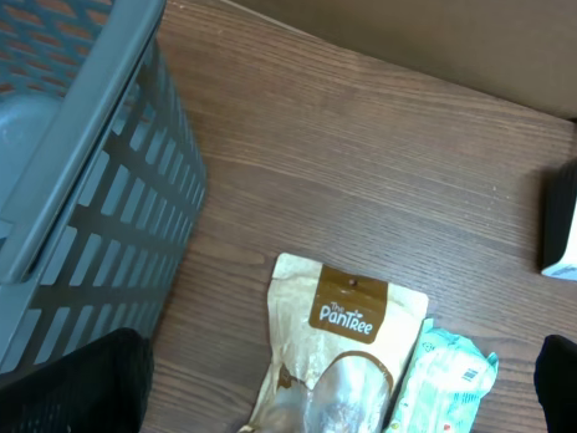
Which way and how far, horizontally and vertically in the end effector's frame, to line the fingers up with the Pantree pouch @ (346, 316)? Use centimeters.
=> right by 0.5 centimetres, down by 17.7 centimetres
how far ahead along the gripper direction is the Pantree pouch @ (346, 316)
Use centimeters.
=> 21.7 centimetres
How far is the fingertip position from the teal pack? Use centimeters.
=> 31.9 centimetres
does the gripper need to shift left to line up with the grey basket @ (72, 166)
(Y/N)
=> Y
